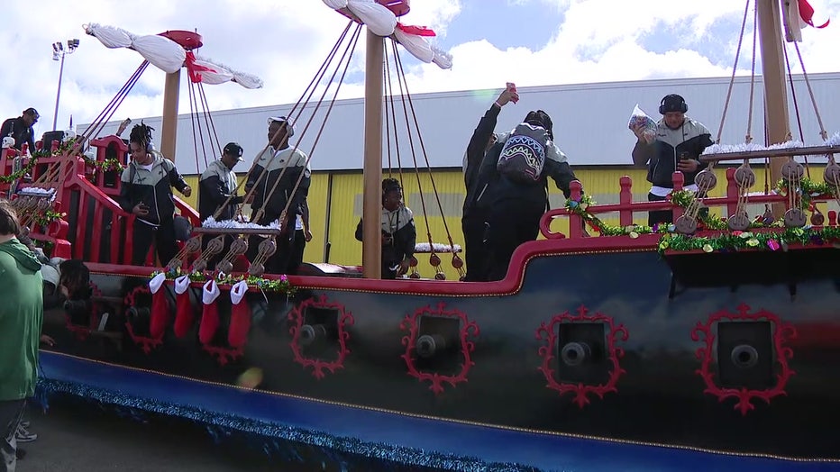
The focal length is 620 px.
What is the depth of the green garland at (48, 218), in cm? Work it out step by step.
Edge pixels: (34, 221), (65, 212)
Physical size ≈ 26.0 cm
Apparent size = √((65 - 34)² + (221 - 212)²) = 32 px
Depth = focal length × physical size / apparent size = 620 × 26.0 / 32 = 503.8 cm
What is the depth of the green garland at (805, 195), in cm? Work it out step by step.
Edge pixels: (776, 192), (828, 184)
Physical size ≈ 23.3 cm
Apparent size = √((828 - 776)² + (192 - 184)²) = 53 px
Depth = focal length × physical size / apparent size = 620 × 23.3 / 53 = 272.6 cm
